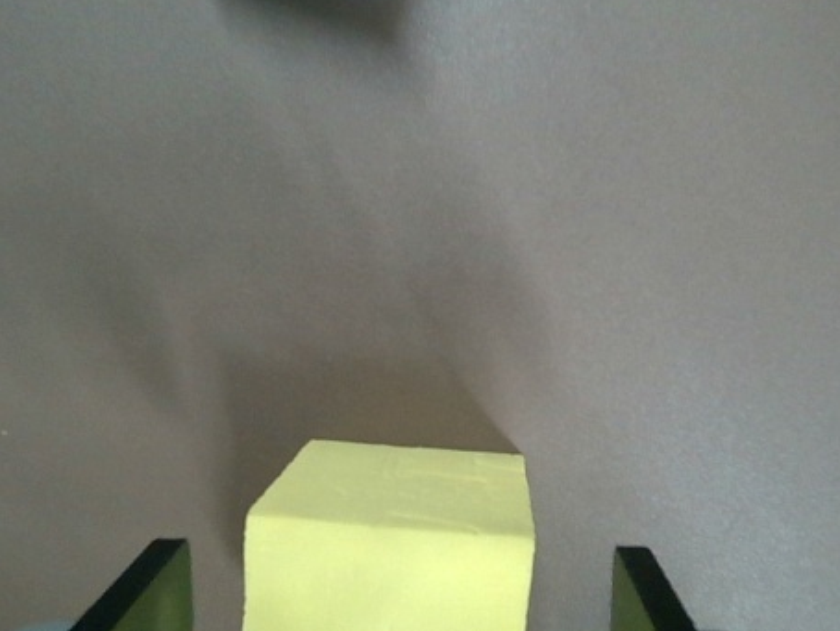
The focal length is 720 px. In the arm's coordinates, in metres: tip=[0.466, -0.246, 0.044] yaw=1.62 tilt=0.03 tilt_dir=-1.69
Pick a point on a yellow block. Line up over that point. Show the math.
Yellow block: pixel (389, 598)
Spot straight below the gripper: (403, 582)
Error right in the picture ≈ -0.002 m
Error up in the picture ≈ -0.001 m
Picture right, in the arm's axes = (cos(yaw), sin(yaw)) = (cos(1.62), sin(1.62)) = (-0.049, 0.999)
Picture up, in the arm's axes = (-sin(yaw), cos(yaw)) = (-0.999, -0.049)
Move = error right × picture right + error up × picture up = -0.002 × (-0.049, 0.999) + (-0.001) × (-0.999, -0.049) = (0.001, -0.002) m
Goal = tip + move = (0.466, -0.246) + (0.001, -0.002) = (0.467, -0.248) m
Distance to move = √(0.001² + (-0.002)²) = 0.002 m
Lined up already (within 0.02 m)? 0.002 < 0.02, so yes
